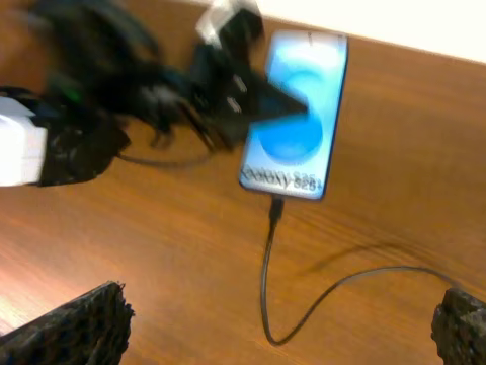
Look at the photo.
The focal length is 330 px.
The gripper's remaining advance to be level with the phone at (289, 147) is 19.7 cm.
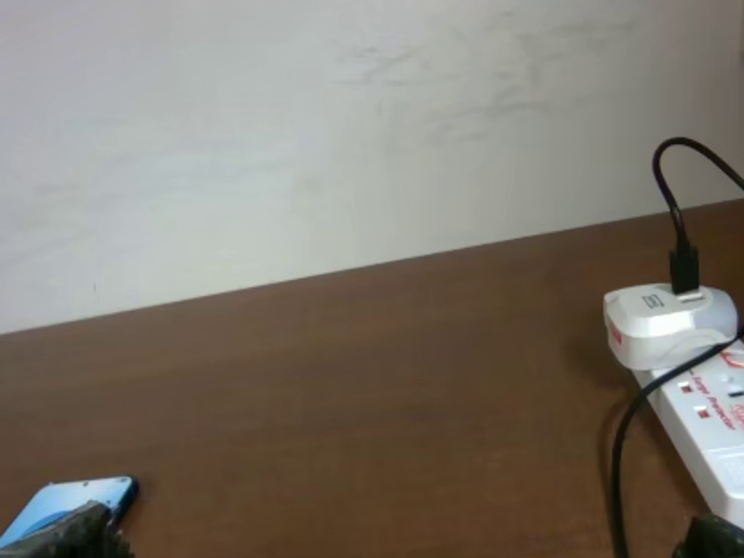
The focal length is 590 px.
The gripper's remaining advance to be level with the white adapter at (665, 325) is 23.6 cm.
